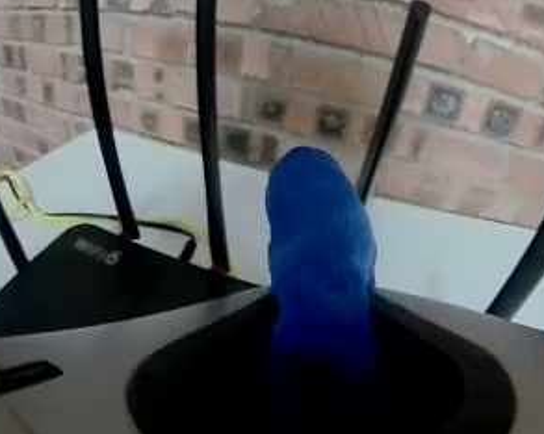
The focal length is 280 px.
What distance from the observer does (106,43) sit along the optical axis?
35.1cm

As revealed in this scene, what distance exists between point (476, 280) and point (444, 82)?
0.763ft

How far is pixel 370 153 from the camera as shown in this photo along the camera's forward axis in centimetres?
13.4

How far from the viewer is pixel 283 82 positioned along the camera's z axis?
313 millimetres

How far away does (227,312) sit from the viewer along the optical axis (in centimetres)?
9.4

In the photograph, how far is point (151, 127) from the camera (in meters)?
0.413

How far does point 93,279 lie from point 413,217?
13.63 inches

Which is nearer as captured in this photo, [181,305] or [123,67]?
[181,305]

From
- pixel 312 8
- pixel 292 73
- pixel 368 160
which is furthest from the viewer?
pixel 292 73

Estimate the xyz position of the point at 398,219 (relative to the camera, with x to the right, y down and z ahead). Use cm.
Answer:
(16.1, 0.8, 34.2)

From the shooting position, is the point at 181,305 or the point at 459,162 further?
the point at 459,162

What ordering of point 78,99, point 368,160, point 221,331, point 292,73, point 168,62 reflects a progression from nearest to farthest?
point 221,331, point 368,160, point 292,73, point 168,62, point 78,99

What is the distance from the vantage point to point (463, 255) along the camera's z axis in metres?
0.297

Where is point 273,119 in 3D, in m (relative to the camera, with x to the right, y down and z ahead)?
(0.000, -0.124, 0.347)

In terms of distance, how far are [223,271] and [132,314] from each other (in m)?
0.070

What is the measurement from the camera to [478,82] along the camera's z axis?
239 mm

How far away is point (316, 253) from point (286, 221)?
1.9 cm

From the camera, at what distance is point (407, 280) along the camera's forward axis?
0.270m

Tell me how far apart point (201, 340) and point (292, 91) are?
30.4 cm

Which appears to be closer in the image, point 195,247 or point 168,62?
point 195,247

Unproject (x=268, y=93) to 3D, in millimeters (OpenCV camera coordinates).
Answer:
(-8, -151, 327)

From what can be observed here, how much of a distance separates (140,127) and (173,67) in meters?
0.121

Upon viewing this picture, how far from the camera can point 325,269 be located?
9.0 centimetres
